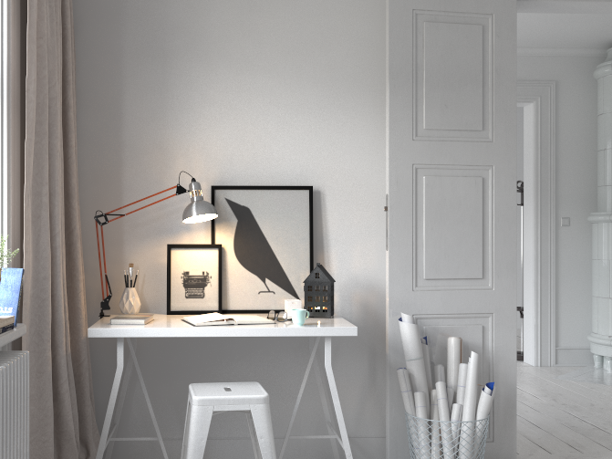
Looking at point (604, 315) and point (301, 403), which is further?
point (604, 315)

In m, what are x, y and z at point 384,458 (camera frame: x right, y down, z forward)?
(0.38, 1.13, 4.02)

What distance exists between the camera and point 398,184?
3880 millimetres

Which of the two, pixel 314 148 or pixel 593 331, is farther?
pixel 593 331

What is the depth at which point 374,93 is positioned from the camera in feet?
13.2

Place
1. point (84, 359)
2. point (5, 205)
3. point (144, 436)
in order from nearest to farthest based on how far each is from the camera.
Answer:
point (5, 205), point (84, 359), point (144, 436)

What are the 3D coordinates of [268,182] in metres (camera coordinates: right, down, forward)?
(-0.18, -0.23, 3.96)

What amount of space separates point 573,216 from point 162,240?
4.58 m

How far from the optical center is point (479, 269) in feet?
13.1

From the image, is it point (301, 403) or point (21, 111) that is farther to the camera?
point (301, 403)

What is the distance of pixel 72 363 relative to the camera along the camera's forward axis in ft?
11.7

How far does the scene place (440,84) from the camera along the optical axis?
155 inches

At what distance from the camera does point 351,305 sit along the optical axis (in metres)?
4.00

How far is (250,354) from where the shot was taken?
12.9 ft

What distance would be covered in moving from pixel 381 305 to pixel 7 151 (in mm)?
1942

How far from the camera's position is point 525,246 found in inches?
293

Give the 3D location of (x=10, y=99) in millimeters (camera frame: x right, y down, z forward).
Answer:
(-1113, -489, 2983)

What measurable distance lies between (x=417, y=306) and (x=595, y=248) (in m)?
3.72

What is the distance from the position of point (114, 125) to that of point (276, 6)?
3.23 ft

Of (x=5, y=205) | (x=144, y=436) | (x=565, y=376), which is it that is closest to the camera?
(x=5, y=205)

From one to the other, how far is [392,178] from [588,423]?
228 cm

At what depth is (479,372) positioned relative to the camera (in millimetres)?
3987

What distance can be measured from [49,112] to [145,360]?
1.33m
